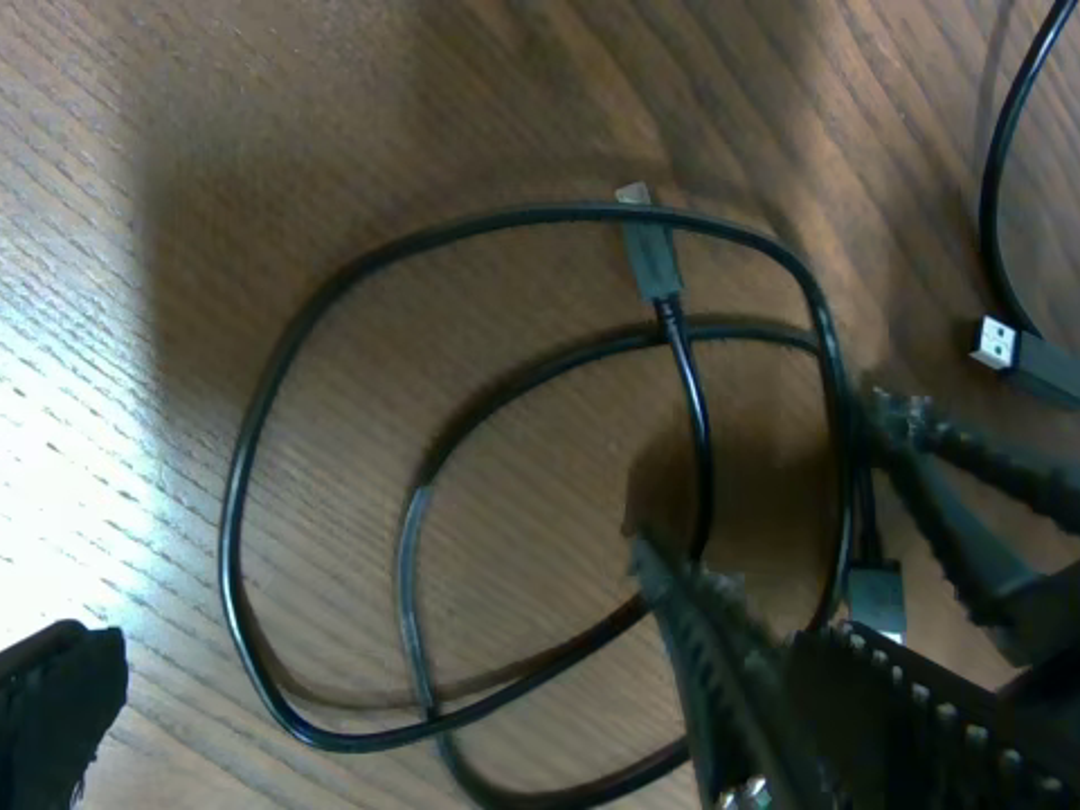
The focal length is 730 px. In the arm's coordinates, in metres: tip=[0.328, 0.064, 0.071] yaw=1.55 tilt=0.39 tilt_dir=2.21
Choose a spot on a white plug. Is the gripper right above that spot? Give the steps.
White plug: pixel (993, 352)
Going straight down, the gripper lands at: (350, 473)
Gap right in the picture ≈ 0.189 m
Gap up in the picture ≈ 0.023 m
Picture right, in the arm's axes = (cos(yaw), sin(yaw)) = (cos(1.55), sin(1.55)) = (0.021, 1.000)
Picture up, in the arm's axes = (-sin(yaw), cos(yaw)) = (-1.000, 0.021)
Move = gap right × picture right + gap up × picture up = 0.189 × (0.021, 1.000) + 0.023 × (-1.000, 0.021) = (-0.019, 0.189) m
Target = tip + move = (0.328, 0.064) + (-0.019, 0.189) = (0.309, 0.253) m
Distance to move = √((-0.019)² + 0.189²) = 0.190 m
Lined up (within 0.02 m)? 0.190 ≥ 0.02, so no
